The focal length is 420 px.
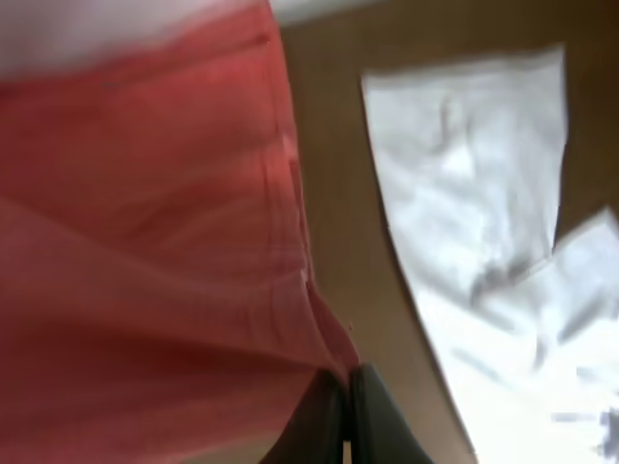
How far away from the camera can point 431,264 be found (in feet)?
1.326

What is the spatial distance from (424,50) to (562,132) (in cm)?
16.8

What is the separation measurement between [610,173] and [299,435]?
467 mm

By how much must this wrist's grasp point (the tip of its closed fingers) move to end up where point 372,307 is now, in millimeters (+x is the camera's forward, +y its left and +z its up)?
(325, -56, -42)

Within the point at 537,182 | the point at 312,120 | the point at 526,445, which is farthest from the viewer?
the point at 312,120

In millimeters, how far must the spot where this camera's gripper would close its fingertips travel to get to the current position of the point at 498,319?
334

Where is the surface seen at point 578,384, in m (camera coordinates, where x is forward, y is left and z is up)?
(0.368, -0.251, -0.143)

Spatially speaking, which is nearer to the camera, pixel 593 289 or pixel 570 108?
pixel 593 289

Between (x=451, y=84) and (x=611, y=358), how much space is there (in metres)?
0.315

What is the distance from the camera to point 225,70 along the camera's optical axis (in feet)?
1.465

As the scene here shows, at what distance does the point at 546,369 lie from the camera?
36.8 cm

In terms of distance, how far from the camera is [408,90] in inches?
17.21

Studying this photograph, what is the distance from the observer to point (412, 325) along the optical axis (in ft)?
1.351

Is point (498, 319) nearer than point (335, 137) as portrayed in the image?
Yes

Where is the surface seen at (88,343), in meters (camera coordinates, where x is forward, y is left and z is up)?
(0.381, 0.192, -0.097)

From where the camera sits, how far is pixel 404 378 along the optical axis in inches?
16.04

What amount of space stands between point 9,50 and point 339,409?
20.10 inches

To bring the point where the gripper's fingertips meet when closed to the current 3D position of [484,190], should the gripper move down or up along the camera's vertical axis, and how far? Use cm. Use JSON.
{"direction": "up", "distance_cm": 7.7}

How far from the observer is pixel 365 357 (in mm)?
415

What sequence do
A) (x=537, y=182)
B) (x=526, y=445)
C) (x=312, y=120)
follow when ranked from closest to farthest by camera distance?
1. (x=526, y=445)
2. (x=537, y=182)
3. (x=312, y=120)

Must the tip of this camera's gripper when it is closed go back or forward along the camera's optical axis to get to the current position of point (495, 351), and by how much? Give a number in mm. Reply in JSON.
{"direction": "forward", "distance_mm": 281}

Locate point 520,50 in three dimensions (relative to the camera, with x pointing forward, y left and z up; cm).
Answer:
(42.7, -22.6, 19.4)

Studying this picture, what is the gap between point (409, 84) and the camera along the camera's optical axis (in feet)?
1.437

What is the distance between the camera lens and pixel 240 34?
0.450 meters

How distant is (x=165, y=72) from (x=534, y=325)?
442 mm

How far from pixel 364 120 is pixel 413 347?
0.790 feet
